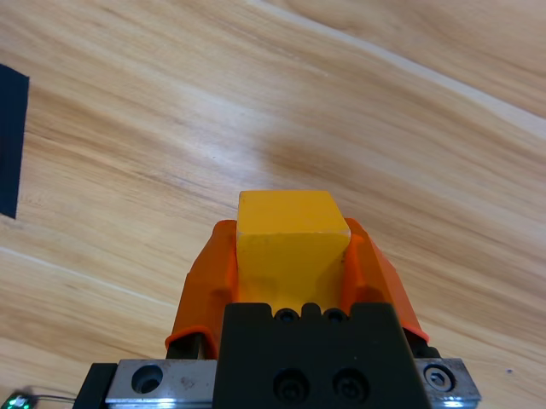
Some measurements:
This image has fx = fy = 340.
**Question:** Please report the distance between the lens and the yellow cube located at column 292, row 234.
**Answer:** 11.9 centimeters

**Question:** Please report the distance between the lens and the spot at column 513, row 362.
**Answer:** 26.7 centimeters

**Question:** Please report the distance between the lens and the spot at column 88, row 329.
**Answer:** 27.5 centimeters

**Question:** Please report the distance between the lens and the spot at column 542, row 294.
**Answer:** 24.1 centimeters

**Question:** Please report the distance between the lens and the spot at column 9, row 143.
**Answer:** 21.8 centimeters

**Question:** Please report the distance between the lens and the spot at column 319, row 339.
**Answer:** 7.3 centimeters

